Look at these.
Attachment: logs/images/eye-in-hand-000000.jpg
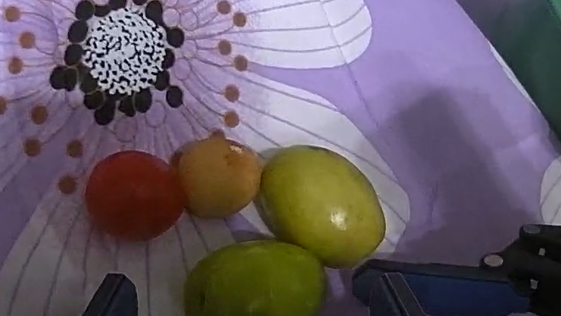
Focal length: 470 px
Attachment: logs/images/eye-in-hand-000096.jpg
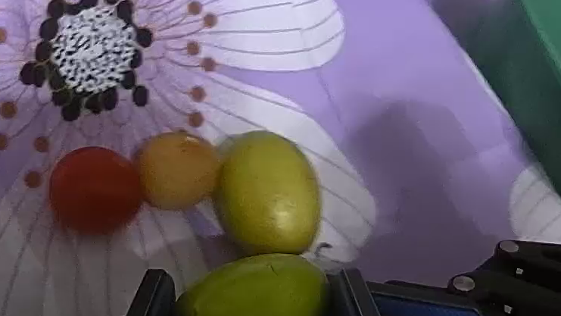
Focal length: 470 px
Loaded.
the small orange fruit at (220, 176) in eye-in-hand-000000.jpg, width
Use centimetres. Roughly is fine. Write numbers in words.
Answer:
Three centimetres
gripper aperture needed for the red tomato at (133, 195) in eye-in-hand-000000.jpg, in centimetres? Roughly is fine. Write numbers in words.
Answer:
Three centimetres
